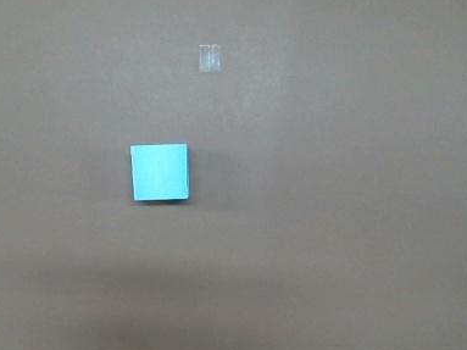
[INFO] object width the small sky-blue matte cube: 0.06 m
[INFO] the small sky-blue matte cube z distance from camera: 0.53 m
